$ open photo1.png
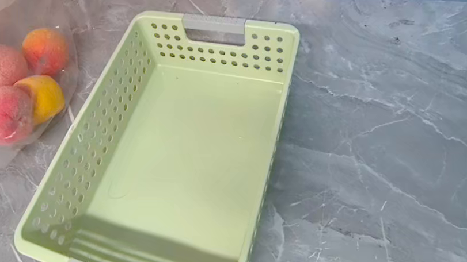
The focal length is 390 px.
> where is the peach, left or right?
Left.
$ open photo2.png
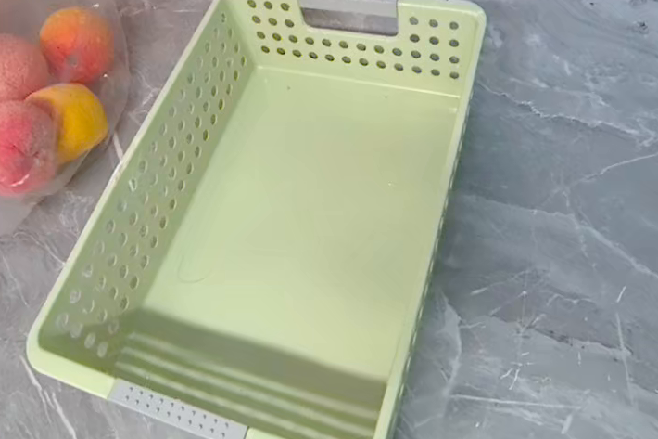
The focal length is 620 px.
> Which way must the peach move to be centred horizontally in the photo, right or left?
Right.
